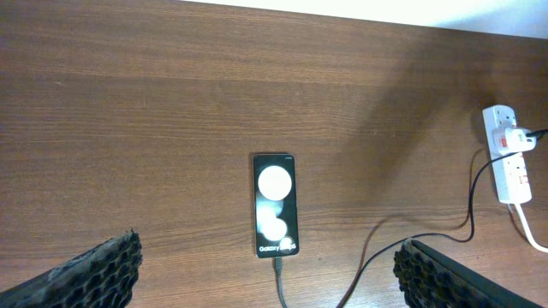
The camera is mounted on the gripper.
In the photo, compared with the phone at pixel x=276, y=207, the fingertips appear lower.
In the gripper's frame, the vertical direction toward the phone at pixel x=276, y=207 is down.
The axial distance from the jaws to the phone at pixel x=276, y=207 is 30 centimetres.
